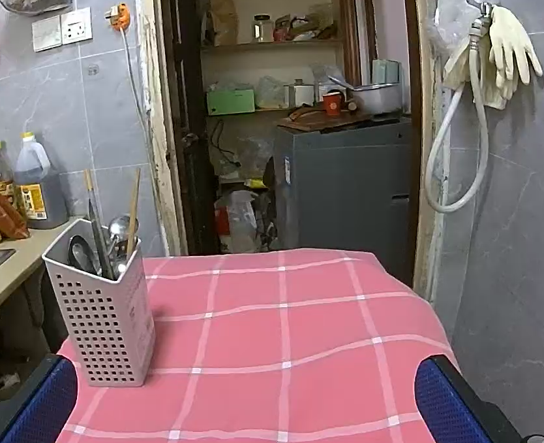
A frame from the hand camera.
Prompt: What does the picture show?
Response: A table with a pink plaid cloth and a utensil holder stands in front of an open doorway to a cluttered storage area, with grey tiled walls on either side.

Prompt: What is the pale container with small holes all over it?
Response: A utensil holder

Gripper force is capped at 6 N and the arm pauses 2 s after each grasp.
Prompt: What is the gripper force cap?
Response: 6 N

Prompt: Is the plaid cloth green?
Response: No, the plaid cloth is pink with pale lines.

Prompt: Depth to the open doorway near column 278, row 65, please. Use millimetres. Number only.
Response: 2122

